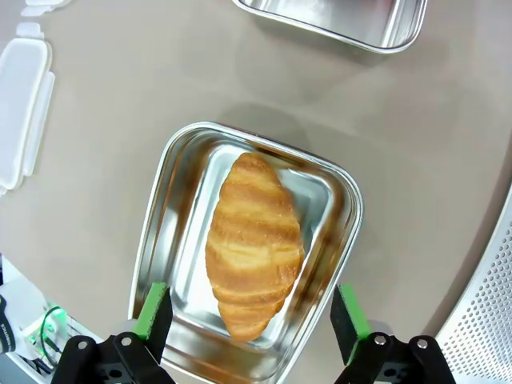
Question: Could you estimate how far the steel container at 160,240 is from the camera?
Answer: The depth is 20.4 centimeters.

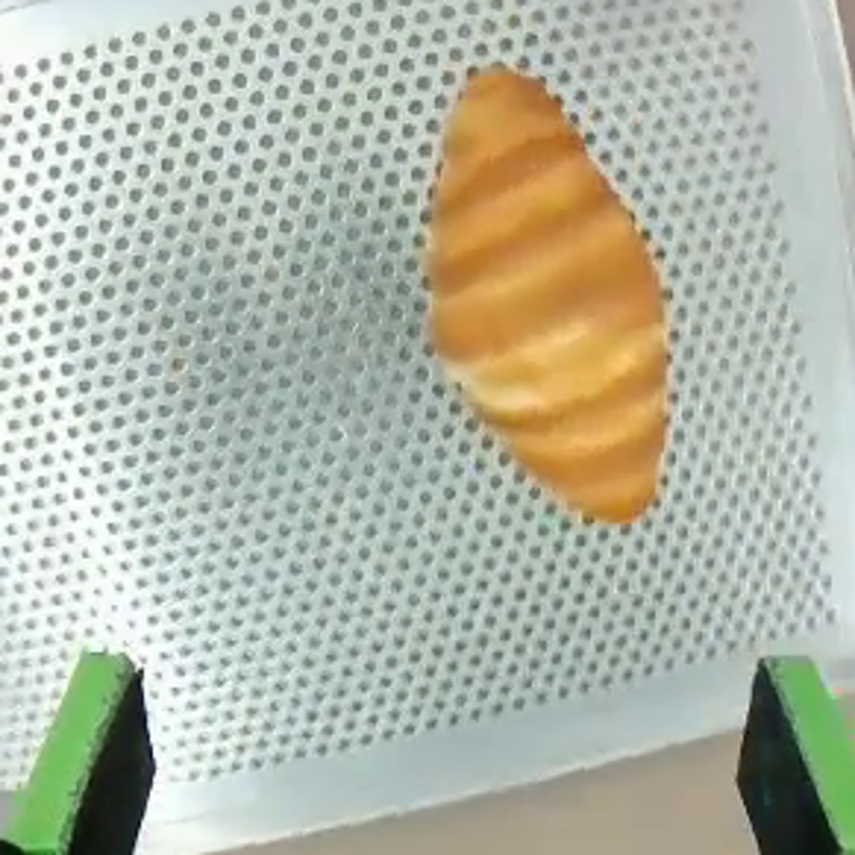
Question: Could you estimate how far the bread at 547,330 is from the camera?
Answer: The depth is 30.2 centimeters.

